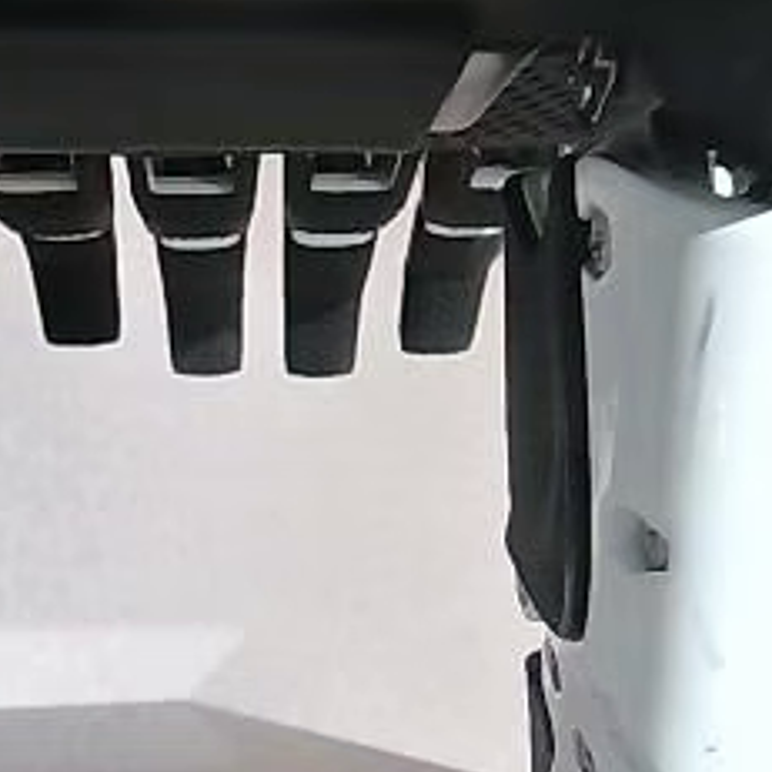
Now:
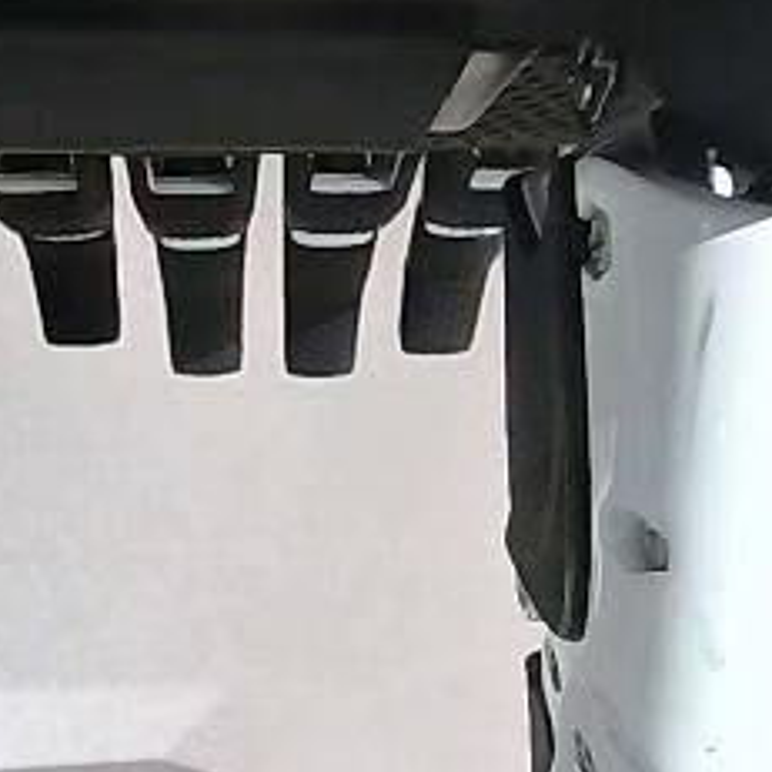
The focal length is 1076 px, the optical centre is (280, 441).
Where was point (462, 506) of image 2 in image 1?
[477, 452]
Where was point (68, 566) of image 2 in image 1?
[89, 504]
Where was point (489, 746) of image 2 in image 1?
[503, 692]
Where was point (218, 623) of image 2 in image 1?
[238, 565]
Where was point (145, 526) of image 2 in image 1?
[165, 466]
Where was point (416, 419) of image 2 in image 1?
[431, 364]
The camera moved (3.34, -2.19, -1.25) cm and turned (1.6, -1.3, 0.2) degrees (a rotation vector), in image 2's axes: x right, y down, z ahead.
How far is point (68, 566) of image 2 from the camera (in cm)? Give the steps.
Match in image 1: (89, 504)
Lens distortion: small
With the camera's turn undone = (89, 504) rotated by (-1.6, 1.3, -0.2) degrees = (114, 535)
Shift in x = 114 - 68 = 46 px
Pixels from centre = 114 - 280 = -166 px
Depth = (focal length * move right - pixels from centre * move ahead) / shift = (1076 * 3.34 - (-166) * (-1.25)) / 46 = (3593.84 - 207.5) / 46 = 3386.34 / 46 = 73.6 cm
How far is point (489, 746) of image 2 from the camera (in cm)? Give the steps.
Match in image 1: (503, 692)
Lens distortion: small
With the camera's turn undone = (503, 692) rotated by (-1.6, 1.3, -0.2) degrees = (531, 724)
Shift in x = 531 - 489 = 42 px
Pixels from centre = 531 - 280 = 251 px
Depth = (focal length * move right - pixels from centre * move ahead) / shift = (1076 * 3.34 - 251 * (-1.25)) / 42 = (3593.84 - (-313.75)) / 42 = 3907.59 / 42 = 93.0 cm
